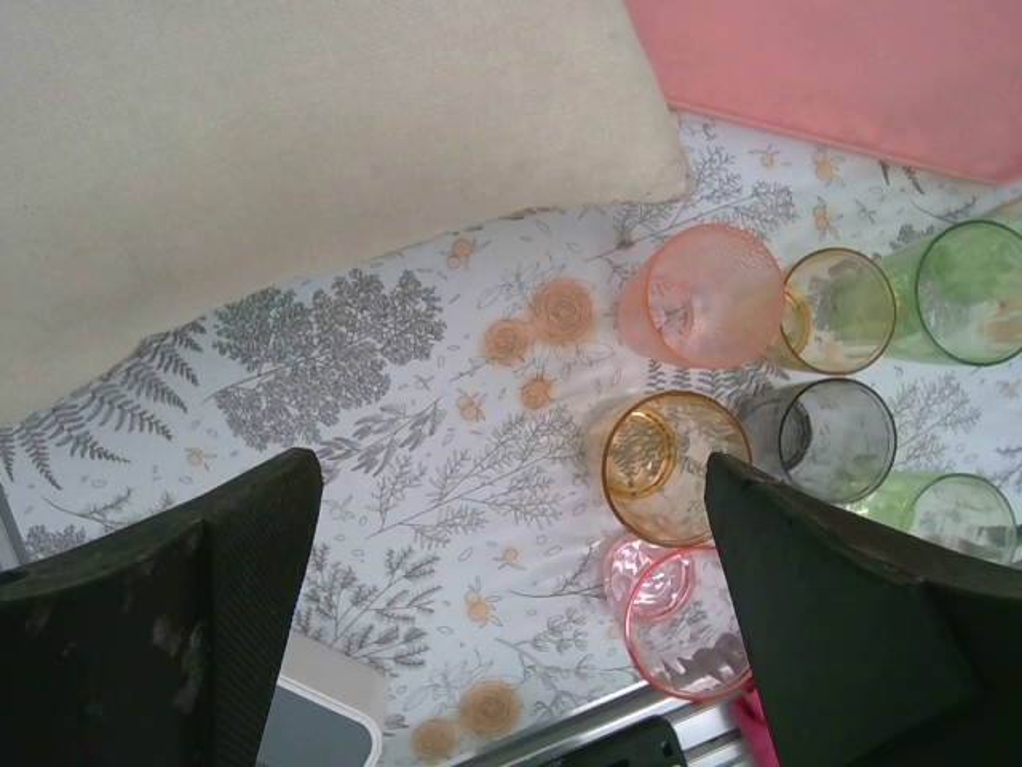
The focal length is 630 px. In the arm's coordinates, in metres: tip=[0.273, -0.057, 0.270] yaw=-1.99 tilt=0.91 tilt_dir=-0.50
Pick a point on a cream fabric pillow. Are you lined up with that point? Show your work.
Cream fabric pillow: at (200, 152)
Going straight down, the gripper lands at: (473, 426)
Error right in the image ≈ -0.121 m
Error up in the image ≈ 0.121 m
Image right, in the arm's axes = (cos(yaw), sin(yaw)) = (cos(-1.99), sin(-1.99)) = (-0.407, -0.913)
Image up, in the arm's axes = (-sin(yaw), cos(yaw)) = (0.913, -0.407)
Move = error right × image right + error up × image up = -0.121 × (-0.407, -0.913) + 0.121 × (0.913, -0.407) = (0.160, 0.061) m
Goal = tip + move = (0.273, -0.057) + (0.160, 0.061) = (0.433, 0.004) m
Length of the move = √(0.160² + 0.061²) = 0.171 m
Lined up (within 0.02 m)? 0.171 ≥ 0.02, so no
